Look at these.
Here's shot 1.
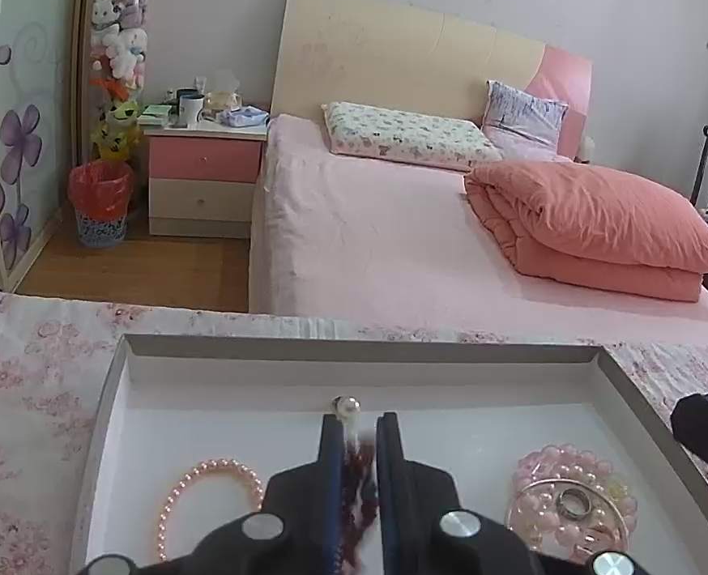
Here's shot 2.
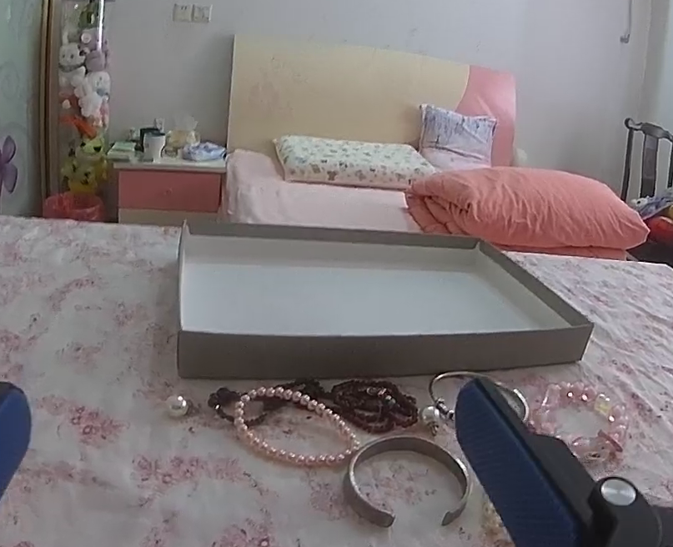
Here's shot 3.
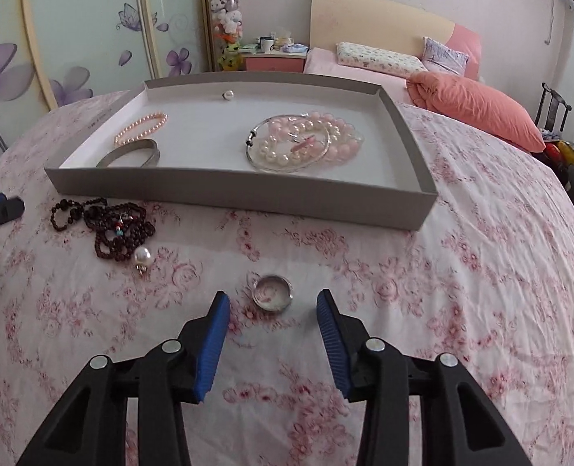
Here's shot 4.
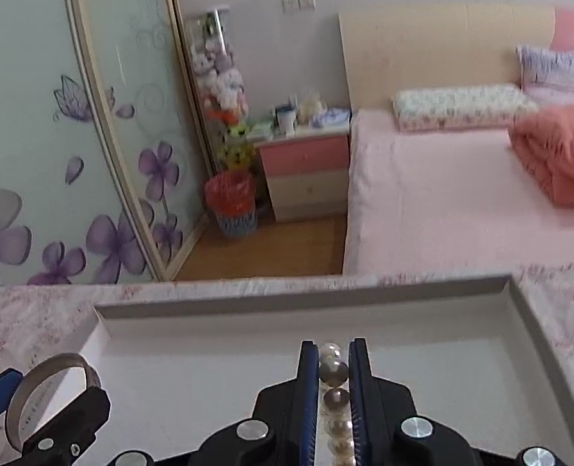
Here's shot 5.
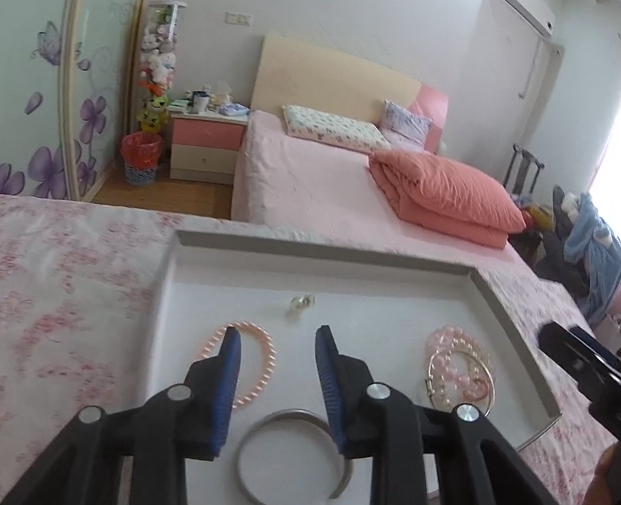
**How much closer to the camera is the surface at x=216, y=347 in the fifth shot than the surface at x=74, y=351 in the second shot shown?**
0.121 m

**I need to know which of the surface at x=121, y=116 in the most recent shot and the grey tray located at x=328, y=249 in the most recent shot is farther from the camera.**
the surface at x=121, y=116 in the most recent shot

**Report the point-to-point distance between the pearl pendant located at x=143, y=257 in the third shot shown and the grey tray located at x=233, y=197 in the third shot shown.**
about 0.067 m

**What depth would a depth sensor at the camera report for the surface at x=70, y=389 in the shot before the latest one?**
about 0.253 m

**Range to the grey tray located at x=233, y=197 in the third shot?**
about 0.156 m

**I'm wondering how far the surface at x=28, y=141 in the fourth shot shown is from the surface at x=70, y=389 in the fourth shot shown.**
about 1.135 m

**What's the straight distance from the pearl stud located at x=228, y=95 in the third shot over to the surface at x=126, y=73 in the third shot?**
about 1.284 m

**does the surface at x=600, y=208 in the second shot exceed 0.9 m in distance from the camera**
yes

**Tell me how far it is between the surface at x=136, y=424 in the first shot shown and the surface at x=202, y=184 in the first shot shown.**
about 1.725 m

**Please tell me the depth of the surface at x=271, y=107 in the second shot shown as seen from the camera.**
about 2.262 m

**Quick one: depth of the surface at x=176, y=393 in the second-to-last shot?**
about 0.247 m

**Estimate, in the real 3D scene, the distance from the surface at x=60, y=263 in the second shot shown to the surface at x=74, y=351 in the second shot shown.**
about 0.154 m

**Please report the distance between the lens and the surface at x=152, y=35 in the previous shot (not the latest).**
about 1.755 m

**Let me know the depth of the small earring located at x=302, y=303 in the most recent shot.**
about 0.240 m

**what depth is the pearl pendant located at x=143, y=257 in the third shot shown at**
about 0.132 m

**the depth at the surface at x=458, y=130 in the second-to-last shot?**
about 1.523 m

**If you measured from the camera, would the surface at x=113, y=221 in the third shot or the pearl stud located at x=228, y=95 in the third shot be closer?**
the surface at x=113, y=221 in the third shot

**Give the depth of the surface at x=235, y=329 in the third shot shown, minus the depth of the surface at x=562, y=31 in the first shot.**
-1.926 m

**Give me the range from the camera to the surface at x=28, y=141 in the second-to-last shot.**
about 1.062 m

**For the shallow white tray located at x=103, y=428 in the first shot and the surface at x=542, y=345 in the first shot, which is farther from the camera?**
the surface at x=542, y=345 in the first shot

